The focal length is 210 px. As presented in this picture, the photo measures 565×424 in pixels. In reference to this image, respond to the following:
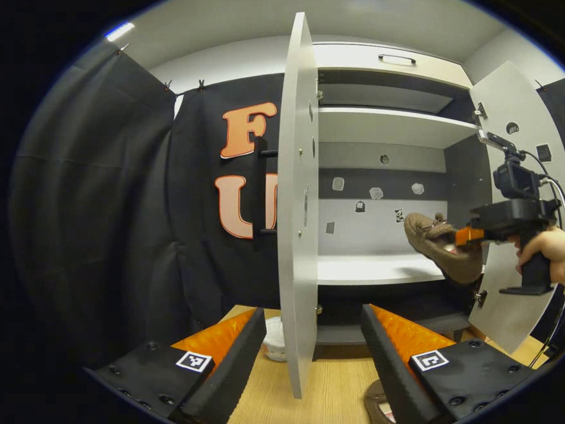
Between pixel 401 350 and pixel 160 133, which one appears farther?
pixel 160 133

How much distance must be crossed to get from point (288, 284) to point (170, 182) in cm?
96.6

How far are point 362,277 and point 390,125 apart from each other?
46.8 cm

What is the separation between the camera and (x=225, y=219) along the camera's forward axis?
34.83 inches

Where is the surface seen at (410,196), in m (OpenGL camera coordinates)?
(0.422, 0.063, -0.586)

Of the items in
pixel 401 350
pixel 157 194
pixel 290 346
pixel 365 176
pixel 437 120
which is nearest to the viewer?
pixel 401 350

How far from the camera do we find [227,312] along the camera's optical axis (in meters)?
0.903

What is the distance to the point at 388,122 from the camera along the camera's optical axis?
1.510 ft

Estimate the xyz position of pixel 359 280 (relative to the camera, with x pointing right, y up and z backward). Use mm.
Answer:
(164, -172, -405)

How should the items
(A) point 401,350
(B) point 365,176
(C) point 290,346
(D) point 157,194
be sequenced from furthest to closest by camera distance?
(D) point 157,194
(B) point 365,176
(C) point 290,346
(A) point 401,350

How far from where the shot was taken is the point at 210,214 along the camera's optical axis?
0.911 m

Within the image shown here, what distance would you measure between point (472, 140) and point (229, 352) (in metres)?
0.734

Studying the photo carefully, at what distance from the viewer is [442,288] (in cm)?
53.8

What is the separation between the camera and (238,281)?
886mm

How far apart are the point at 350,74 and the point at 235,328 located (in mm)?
691

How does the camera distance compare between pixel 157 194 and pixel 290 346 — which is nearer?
pixel 290 346

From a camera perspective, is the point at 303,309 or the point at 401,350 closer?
the point at 401,350

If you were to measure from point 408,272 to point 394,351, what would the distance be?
426mm

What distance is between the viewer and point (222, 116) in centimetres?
93.5

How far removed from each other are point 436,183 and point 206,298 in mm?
1129

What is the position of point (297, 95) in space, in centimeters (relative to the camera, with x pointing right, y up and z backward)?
(1.2, 15.2, -20.3)

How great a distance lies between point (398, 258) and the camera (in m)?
0.538

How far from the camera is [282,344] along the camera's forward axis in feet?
1.458
